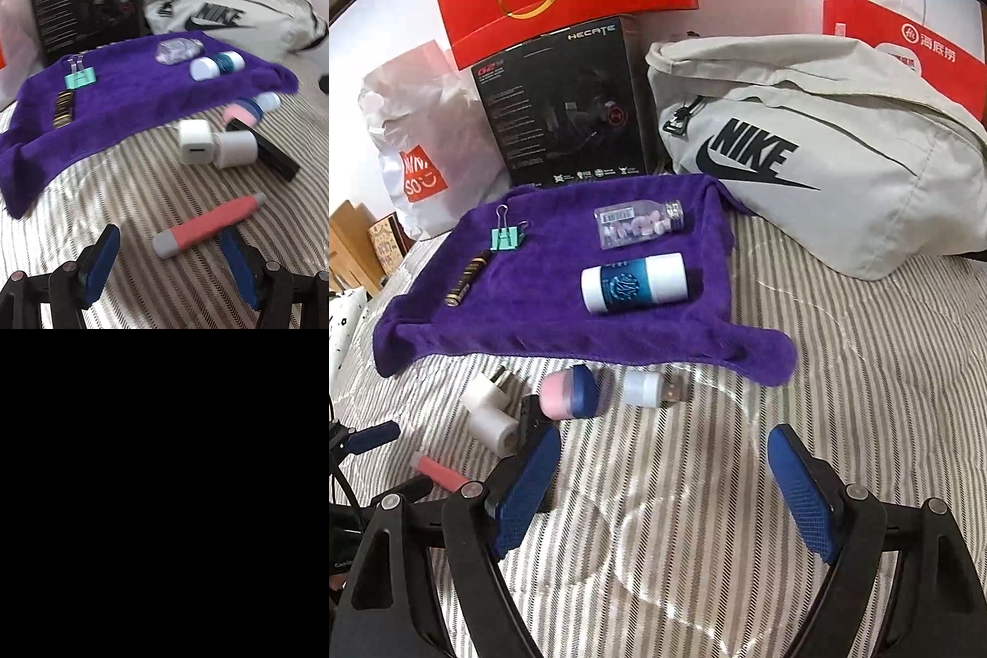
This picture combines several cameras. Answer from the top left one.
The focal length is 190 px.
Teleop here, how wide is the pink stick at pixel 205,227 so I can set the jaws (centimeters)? 1.5 cm
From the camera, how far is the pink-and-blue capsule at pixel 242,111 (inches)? 6.9 in
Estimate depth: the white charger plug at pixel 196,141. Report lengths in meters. 0.144 m
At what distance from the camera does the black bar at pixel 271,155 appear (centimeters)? 14.5 cm
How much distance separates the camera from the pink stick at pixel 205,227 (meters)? 0.119 m
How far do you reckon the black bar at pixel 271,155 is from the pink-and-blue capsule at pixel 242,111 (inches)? 2.3 in
